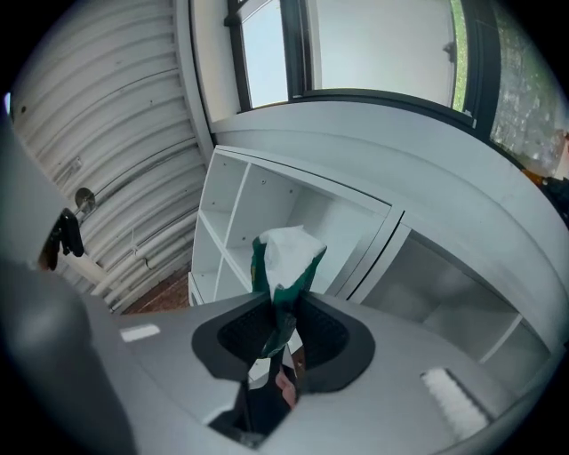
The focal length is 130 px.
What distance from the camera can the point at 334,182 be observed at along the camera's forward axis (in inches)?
7.00

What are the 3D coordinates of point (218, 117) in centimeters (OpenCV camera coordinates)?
(-57.0, -89.5, 86.1)

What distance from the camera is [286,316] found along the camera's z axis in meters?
0.098

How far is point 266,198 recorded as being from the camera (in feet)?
1.287

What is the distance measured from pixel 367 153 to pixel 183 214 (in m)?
1.746

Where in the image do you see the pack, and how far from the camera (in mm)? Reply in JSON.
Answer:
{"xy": [285, 260], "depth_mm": 102}

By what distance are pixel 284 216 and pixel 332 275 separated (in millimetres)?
267

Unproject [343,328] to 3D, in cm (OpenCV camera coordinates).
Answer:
(3.0, 5.4, 5.7)

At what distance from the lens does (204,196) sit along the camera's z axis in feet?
1.733

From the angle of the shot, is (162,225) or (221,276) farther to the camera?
(162,225)

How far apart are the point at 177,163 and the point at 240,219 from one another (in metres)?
1.330

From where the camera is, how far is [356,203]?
159 mm

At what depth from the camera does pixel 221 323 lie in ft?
0.182

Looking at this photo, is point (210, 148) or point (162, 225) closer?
point (210, 148)

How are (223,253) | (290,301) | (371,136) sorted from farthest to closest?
(223,253)
(371,136)
(290,301)

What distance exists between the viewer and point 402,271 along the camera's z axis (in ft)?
0.905

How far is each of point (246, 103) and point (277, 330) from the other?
1.419 meters

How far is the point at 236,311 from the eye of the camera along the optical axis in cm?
6.8
